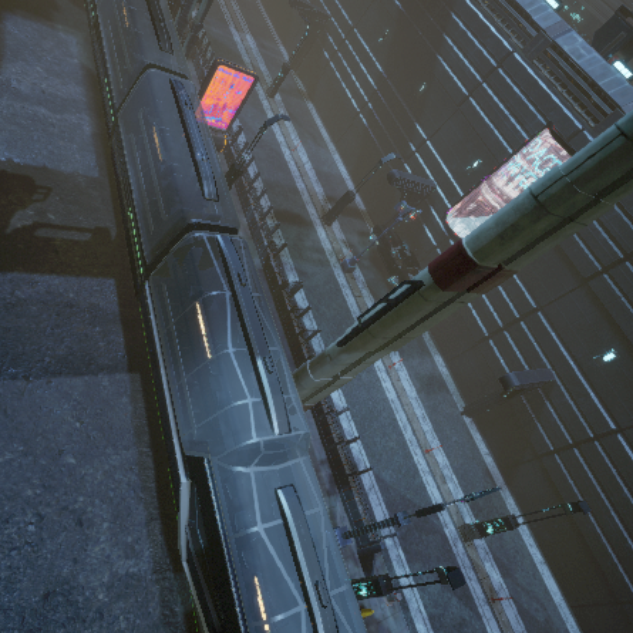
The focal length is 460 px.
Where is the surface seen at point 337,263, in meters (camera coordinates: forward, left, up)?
(26.05, -1.09, 3.08)

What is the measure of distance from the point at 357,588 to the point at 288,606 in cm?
405

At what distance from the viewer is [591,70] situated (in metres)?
21.9

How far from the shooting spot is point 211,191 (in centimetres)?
1471

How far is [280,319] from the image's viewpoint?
20895mm

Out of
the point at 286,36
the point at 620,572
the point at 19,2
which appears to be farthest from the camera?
the point at 286,36

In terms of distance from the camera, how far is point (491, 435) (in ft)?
82.4

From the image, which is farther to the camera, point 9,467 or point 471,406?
point 471,406

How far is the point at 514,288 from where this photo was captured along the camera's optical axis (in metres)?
24.0

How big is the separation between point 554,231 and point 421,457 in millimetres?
13787

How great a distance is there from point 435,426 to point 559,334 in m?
7.21

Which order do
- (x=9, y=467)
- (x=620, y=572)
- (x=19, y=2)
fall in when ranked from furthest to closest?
(x=19, y=2)
(x=620, y=572)
(x=9, y=467)

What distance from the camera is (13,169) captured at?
17624 millimetres

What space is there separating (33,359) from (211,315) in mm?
6273

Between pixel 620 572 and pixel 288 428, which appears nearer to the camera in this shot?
pixel 288 428

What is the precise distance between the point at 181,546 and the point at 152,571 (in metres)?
2.04

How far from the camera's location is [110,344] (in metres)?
16.4

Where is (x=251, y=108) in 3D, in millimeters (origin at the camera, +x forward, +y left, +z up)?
(29636, 4496, 14067)

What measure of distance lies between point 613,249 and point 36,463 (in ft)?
77.4

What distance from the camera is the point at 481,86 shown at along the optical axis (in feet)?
82.6

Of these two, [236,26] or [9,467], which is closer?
[9,467]

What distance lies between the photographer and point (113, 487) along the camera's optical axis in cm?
1417

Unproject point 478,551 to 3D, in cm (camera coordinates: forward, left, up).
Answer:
(2092, -678, -995)
